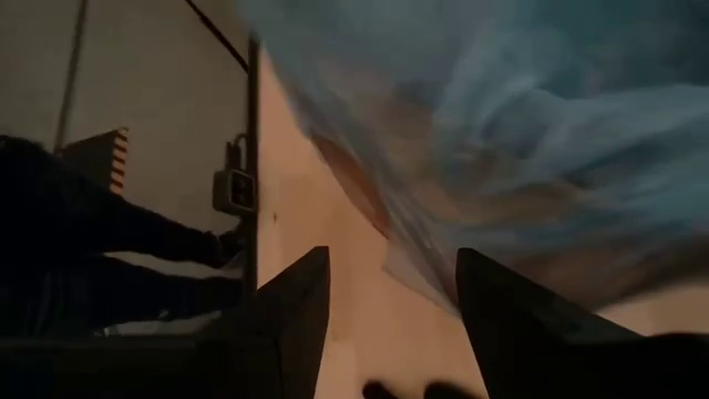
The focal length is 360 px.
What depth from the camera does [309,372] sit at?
7.9cm

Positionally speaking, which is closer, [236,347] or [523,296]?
[236,347]

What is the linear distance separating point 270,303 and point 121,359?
3.5cm

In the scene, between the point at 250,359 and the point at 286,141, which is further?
the point at 286,141

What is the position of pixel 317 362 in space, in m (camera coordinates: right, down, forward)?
(-0.010, 0.039, 0.086)

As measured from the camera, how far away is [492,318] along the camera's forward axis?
0.261ft

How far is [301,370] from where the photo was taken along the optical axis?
0.239ft

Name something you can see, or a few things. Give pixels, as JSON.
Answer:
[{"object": "dark frame rail", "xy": [254, 166]}, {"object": "wooden table", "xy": [321, 232]}]

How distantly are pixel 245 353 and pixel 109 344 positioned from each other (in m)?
0.017

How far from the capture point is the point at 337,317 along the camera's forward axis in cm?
43.2

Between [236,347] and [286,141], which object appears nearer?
[236,347]

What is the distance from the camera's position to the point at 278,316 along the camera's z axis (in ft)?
0.209

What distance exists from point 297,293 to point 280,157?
1.486 feet

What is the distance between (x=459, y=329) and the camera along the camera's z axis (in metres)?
0.384

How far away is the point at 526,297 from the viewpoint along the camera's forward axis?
0.070 meters

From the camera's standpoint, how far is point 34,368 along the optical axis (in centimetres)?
3.5

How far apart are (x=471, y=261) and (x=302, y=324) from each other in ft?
0.150

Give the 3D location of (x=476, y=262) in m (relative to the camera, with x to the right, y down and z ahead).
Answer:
(0.030, 0.016, 0.090)
